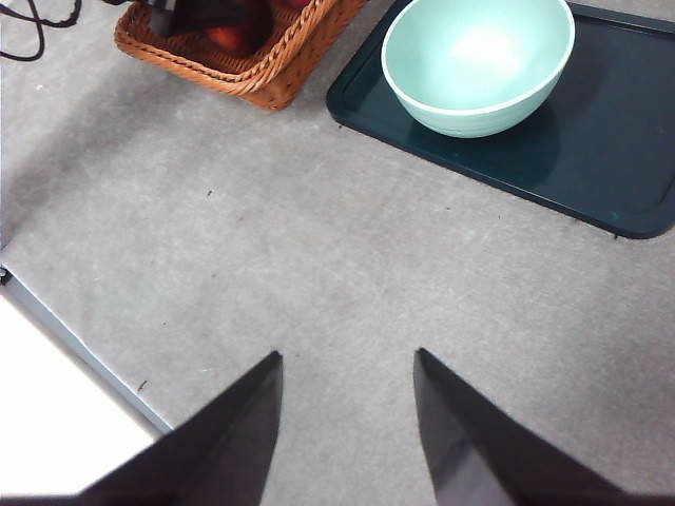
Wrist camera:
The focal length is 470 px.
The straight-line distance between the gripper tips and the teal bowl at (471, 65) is 312 mm.
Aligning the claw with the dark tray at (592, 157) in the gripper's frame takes 160 mm right and 16 mm up.
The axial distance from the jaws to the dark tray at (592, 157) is 209 mm.
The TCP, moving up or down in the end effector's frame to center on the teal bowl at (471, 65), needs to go 72 mm up.
